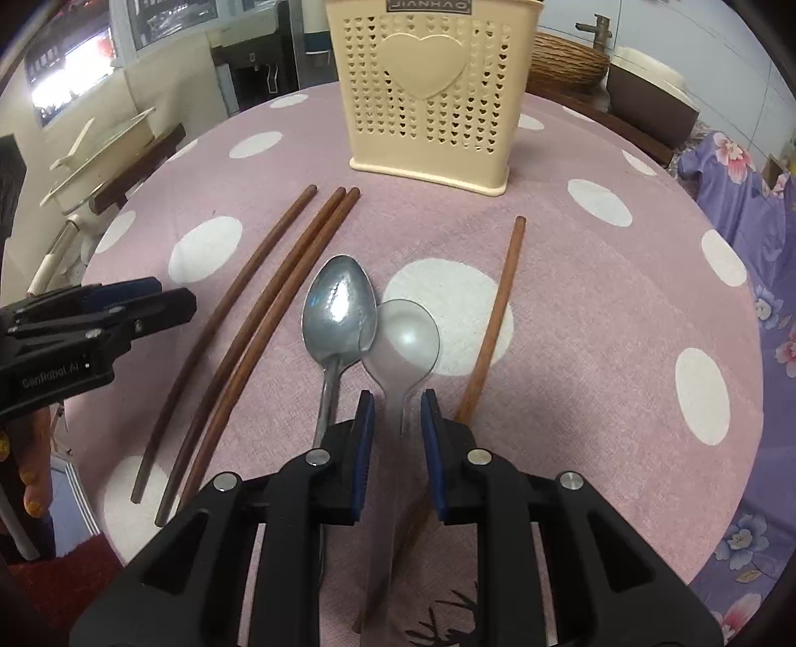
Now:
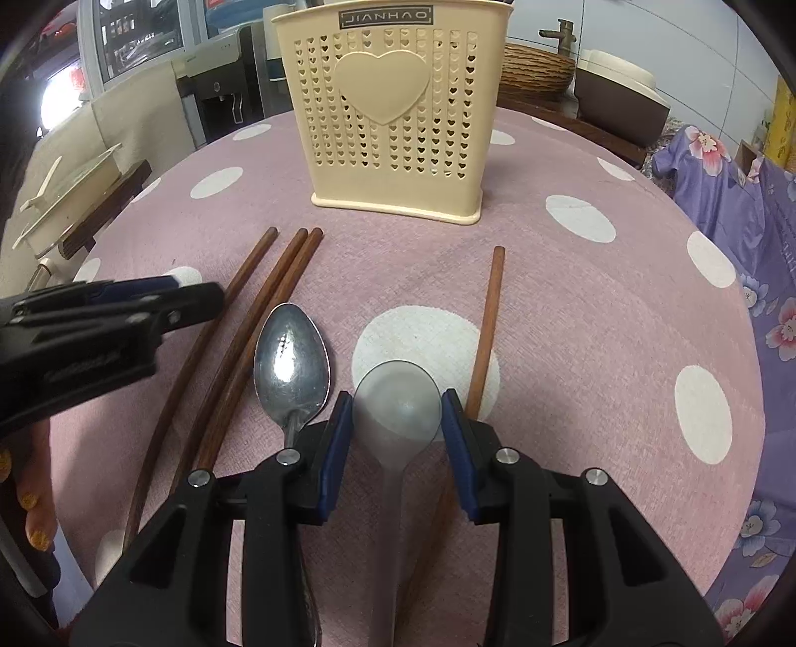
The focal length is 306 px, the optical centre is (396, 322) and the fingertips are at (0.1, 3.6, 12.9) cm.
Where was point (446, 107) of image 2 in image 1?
[479, 88]
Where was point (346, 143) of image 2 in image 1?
[386, 113]
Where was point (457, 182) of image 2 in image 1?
[486, 157]
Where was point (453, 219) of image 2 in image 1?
[481, 190]
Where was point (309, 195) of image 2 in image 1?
[347, 160]
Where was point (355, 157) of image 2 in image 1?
[394, 127]
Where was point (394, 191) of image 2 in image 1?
[428, 161]
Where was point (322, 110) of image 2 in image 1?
[366, 82]
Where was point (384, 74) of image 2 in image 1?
[425, 55]
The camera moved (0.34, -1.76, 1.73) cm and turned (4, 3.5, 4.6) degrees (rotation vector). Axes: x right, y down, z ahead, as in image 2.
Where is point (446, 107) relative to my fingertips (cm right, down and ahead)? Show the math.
Same point in image 1: (479, 88)
Lens distortion: too large to triangulate
Depth by eye ≈ 14.4 cm
Right of the camera ≈ 2.9 cm
Down from the camera ≈ -12.4 cm
Offset = (right, down, depth) − fingertips = (2.9, -12.4, 14.4) − (0.1, 3.6, 12.9) = (2.8, -16.0, 1.5) cm
Between the fingers? no
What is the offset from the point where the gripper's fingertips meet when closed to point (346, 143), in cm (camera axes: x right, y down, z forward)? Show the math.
Same point in image 1: (386, 113)
Lens distortion: too large to triangulate
Depth by eye ≈ 18.1 cm
Right of the camera ≈ -3.4 cm
Down from the camera ≈ -12.2 cm
Offset = (right, down, depth) − fingertips = (-3.4, -12.2, 18.1) − (0.1, 3.6, 12.9) = (-3.5, -15.8, 5.2) cm
Between the fingers? no
